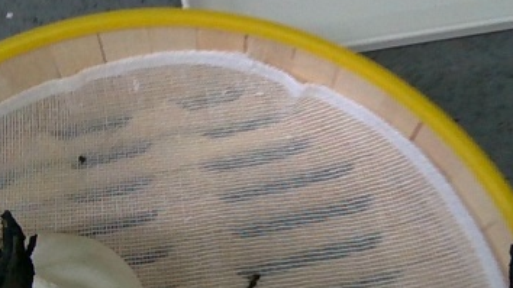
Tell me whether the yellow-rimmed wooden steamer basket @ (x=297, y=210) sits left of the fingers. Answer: no
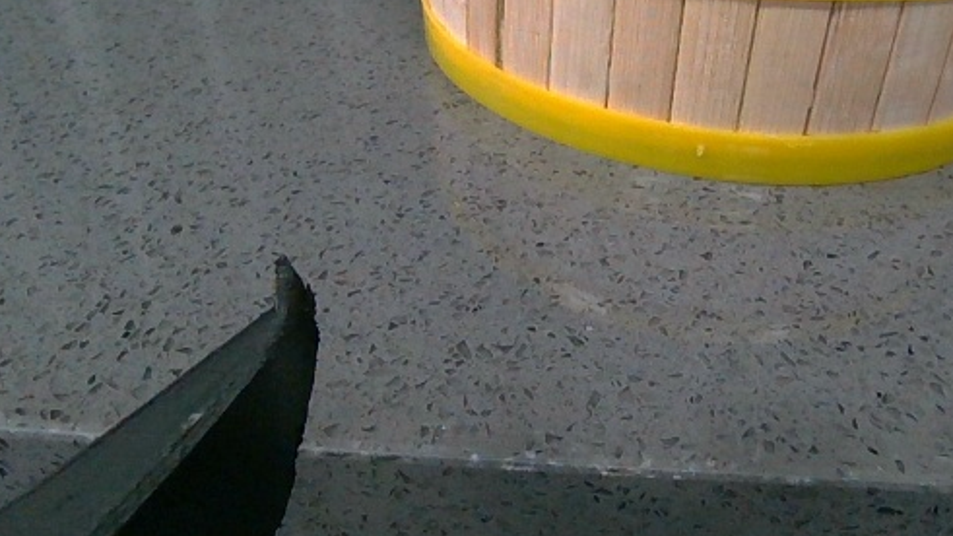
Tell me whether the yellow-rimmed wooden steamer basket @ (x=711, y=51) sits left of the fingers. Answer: no
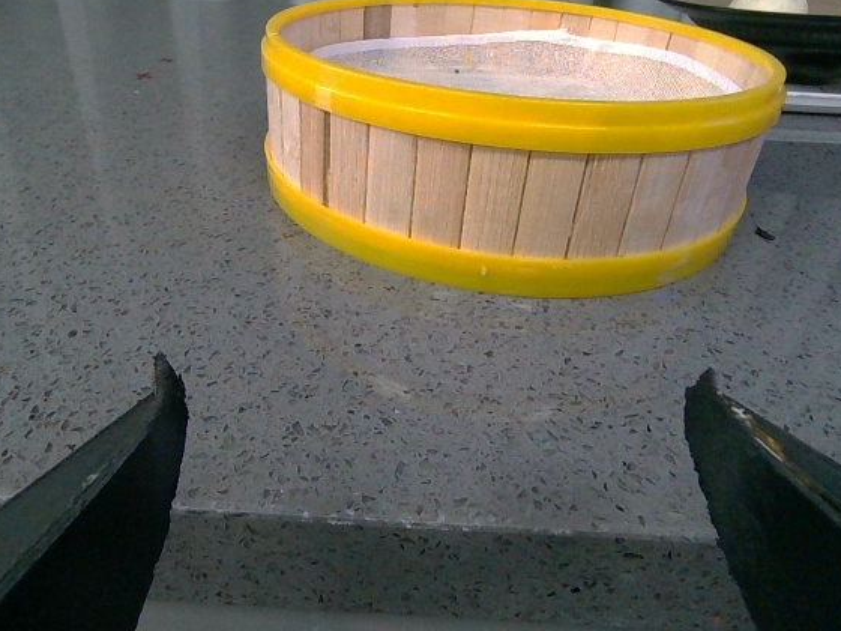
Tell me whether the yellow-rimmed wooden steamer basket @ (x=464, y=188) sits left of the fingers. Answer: no
